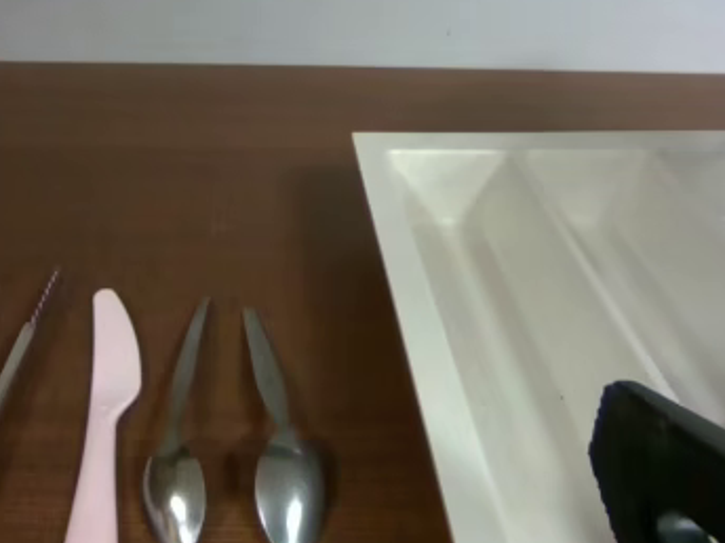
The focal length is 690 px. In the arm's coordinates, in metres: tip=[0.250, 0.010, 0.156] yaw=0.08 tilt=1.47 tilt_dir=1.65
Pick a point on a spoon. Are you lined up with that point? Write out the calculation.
Spoon: at (289, 483)
Going straight down, the gripper lands: below the picture
Gap right in the picture ≈ 0.009 m
Gap up in the picture ≈ 0.094 m
Picture right, in the arm's axes = (cos(yaw), sin(yaw)) = (cos(0.08), sin(0.08)) = (0.997, 0.080)
Picture up, in the arm's axes = (-sin(yaw), cos(yaw)) = (-0.080, 0.997)
Move = gap right × picture right + gap up × picture up = 0.009 × (0.997, 0.080) + 0.094 × (-0.080, 0.997) = (0.001, 0.094) m
Target = tip + move = (0.250, 0.010) + (0.001, 0.094) = (0.251, 0.104) m
Distance to move = √(0.001² + 0.094²) = 0.094 m
Lined up (within 0.02 m)? 0.094 ≥ 0.02, so no
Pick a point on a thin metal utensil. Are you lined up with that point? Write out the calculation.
Thin metal utensil: at (1, 392)
Going straight down, the gripper lands: below the picture
Gap right in the picture ≈ -0.120 m
Gap up in the picture ≈ 0.145 m
Picture right, in the arm's axes = (cos(yaw), sin(yaw)) = (cos(0.08), sin(0.08)) = (0.997, 0.080)
Picture up, in the arm's axes = (-sin(yaw), cos(yaw)) = (-0.080, 0.997)
Move = gap right × picture right + gap up × picture up = -0.120 × (0.997, 0.080) + 0.145 × (-0.080, 0.997) = (-0.131, 0.135) m
Target = tip + move = (0.250, 0.010) + (-0.131, 0.135) = (0.119, 0.145) m
Distance to move = √((-0.131)² + 0.135²) = 0.188 m
Lined up (within 0.02 m)? 0.188 ≥ 0.02, so no
